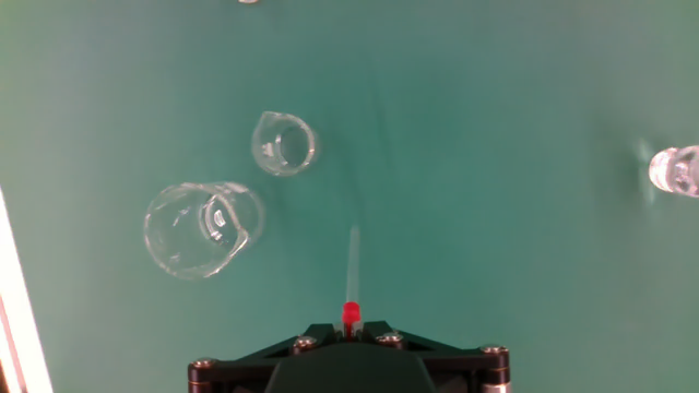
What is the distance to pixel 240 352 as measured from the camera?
57.3 centimetres

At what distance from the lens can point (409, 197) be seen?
53.8cm

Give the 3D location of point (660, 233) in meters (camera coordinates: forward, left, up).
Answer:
(0.519, -0.321, -0.031)

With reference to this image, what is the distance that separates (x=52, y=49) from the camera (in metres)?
0.562

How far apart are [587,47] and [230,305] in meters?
0.474

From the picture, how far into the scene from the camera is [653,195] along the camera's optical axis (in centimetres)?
51.5

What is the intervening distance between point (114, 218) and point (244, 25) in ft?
0.873

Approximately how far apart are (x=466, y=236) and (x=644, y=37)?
10.58 inches

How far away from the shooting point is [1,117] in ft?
1.889

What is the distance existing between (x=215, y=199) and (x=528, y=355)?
388mm

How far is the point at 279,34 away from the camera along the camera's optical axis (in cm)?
53.5

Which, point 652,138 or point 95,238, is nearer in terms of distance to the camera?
point 652,138

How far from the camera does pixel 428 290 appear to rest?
0.546 m

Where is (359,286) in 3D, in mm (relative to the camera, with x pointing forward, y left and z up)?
(553, -7, -93)

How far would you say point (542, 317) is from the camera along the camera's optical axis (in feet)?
1.767

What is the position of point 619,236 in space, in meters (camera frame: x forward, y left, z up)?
(0.523, -0.281, -0.035)

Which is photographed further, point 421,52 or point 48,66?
point 48,66

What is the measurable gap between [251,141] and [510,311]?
341mm

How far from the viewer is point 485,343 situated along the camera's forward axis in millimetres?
547

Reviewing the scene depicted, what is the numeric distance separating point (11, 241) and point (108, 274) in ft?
0.419
